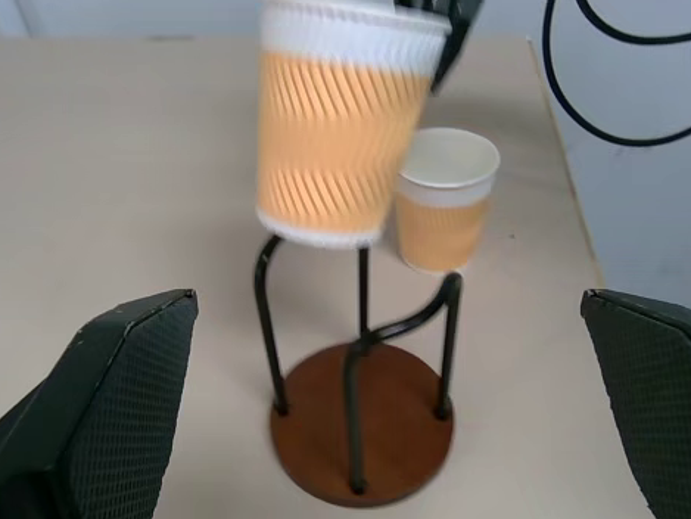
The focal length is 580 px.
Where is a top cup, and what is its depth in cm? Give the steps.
Pixel: (346, 64)
Edge pixels: (314, 243), (357, 2)
Apparent size = √((357 - 314)² + (243 - 2)²) = 245 px
Real size ≈ 9.6 cm
Depth = focal length × real size / apparent size = 580 × 9.6 / 245 = 22.7 cm
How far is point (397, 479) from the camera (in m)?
0.294
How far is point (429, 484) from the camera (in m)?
0.301
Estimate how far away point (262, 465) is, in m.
0.313
